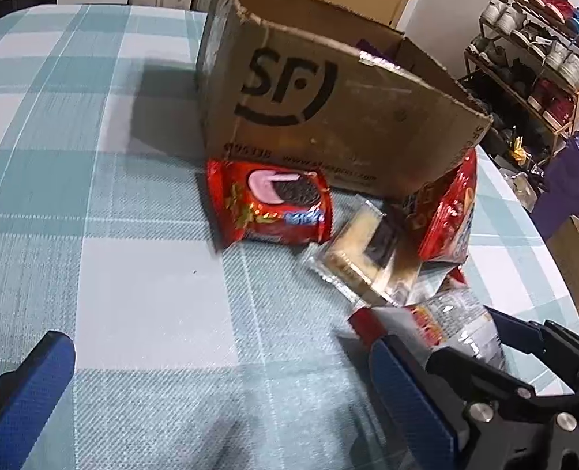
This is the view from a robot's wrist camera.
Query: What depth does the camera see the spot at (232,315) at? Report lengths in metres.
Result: About 0.206 metres
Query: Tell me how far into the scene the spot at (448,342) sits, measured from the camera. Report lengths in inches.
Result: About 7.5 inches
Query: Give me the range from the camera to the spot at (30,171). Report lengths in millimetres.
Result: About 208 millimetres
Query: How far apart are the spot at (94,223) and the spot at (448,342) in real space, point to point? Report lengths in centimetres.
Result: About 23.7 centimetres
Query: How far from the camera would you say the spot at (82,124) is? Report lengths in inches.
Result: About 10.1 inches
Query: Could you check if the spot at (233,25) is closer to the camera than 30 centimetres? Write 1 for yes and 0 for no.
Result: 1
